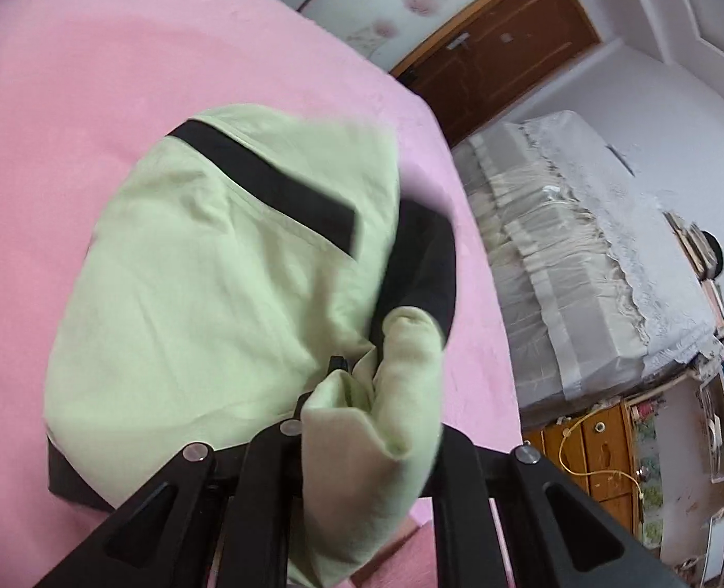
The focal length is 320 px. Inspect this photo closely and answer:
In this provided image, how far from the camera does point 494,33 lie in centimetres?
198.6

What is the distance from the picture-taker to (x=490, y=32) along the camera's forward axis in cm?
199.1

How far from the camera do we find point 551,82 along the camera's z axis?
6.790 ft

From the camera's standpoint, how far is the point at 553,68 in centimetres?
197.9
